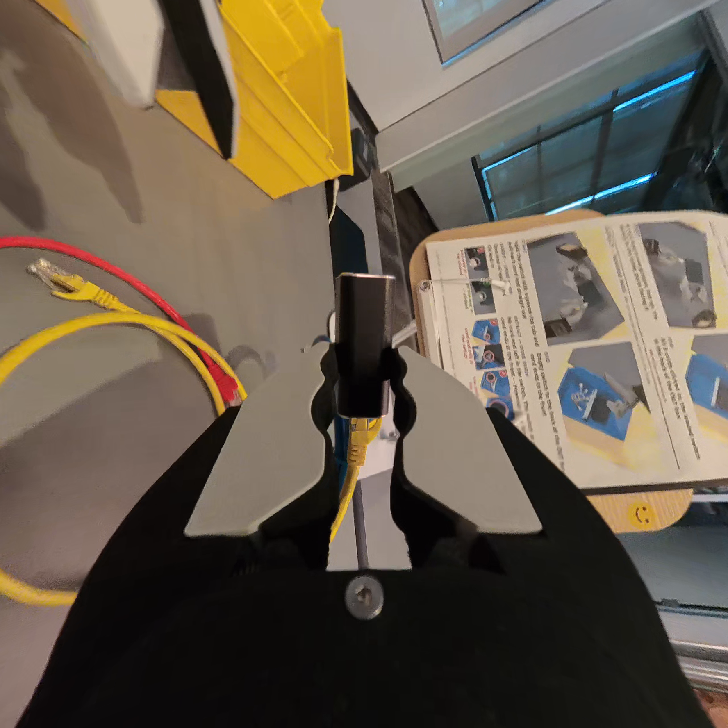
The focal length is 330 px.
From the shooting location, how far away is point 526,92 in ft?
8.523

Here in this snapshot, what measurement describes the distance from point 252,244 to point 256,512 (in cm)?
33.0

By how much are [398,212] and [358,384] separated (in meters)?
3.659

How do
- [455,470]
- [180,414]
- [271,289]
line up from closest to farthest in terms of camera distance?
[455,470], [180,414], [271,289]

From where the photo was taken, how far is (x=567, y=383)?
33.7 centimetres

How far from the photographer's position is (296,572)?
0.053 meters

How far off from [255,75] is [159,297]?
7.12 inches

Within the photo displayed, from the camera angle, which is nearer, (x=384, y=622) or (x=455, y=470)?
(x=384, y=622)

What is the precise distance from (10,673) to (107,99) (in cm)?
34.4

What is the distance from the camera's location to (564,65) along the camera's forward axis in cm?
248.3

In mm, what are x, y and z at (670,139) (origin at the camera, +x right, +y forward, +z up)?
(3512, 3751, 2561)

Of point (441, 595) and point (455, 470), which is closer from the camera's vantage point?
point (441, 595)

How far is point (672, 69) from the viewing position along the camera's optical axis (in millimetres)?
3028

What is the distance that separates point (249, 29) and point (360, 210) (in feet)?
0.914

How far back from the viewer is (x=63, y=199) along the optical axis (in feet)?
0.679

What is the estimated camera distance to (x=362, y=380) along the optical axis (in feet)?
0.428

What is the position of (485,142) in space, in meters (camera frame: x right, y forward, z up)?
(1.125, 3.063, 2.049)

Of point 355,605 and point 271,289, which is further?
point 271,289

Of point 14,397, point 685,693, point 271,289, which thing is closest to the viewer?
point 685,693

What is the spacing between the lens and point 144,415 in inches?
8.74

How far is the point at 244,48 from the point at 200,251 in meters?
0.145

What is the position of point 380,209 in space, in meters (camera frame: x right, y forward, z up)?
(0.153, 2.984, 1.385)

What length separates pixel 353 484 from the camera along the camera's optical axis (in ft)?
0.503
